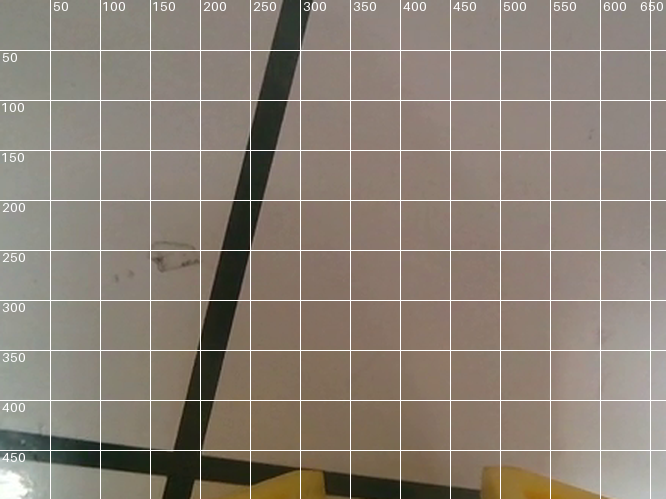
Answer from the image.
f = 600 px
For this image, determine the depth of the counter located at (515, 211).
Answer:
The scene depth at the counter located at (515, 211) is 9.5 cm.
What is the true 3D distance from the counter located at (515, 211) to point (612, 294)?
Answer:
The counter located at (515, 211) and point (612, 294) are 2.5 cm apart.
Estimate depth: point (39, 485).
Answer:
The depth of point (39, 485) is 8.5 cm.
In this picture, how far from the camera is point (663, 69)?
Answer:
The range from the camera to point (663, 69) is 9.8 cm.
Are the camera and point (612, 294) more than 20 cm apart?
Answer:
no
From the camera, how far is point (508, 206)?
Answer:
Point (508, 206) lies at roughly 9.5 cm from the camera.
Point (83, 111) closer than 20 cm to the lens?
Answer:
yes
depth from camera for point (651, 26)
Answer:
From the viewpoint of this photo, point (651, 26) is 9.7 cm away.
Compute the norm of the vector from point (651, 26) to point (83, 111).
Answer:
The actual distance between point (651, 26) and point (83, 111) is close to 8.9 cm.
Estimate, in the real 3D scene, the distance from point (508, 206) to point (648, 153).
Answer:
Measured in 3D, the distance from point (508, 206) to point (648, 153) is 2.8 cm.
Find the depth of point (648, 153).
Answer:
The distance from the camera to point (648, 153) is 9.9 cm.
